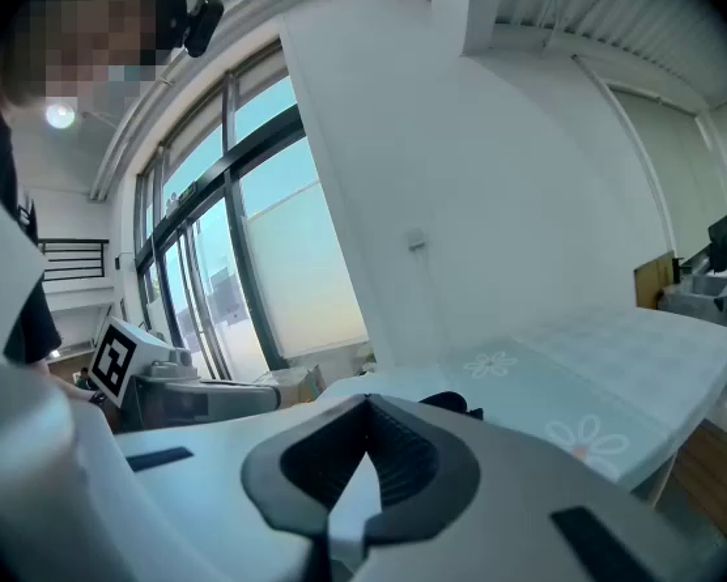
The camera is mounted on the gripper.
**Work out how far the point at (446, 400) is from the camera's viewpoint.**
36 cm.

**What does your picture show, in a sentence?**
It shows a dark-fingered gripper in a white-walled room, with a covered table on the right and tall windows and a person on the left.

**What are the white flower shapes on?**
They are on the pale covering of the table.

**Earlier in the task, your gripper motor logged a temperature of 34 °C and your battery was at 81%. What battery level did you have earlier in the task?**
My battery was at 81%.

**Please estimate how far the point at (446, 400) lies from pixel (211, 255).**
218 cm.

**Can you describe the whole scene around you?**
I'm in a bright room with white walls and tall dark-framed windows, and a gripper with dark fingers is in front of me. A table with a pale, flower-patterned covering stands to the right, with a small black object near the gripper. On the left, a person in dark clothing is beside a white object with a black-and-white square marker.

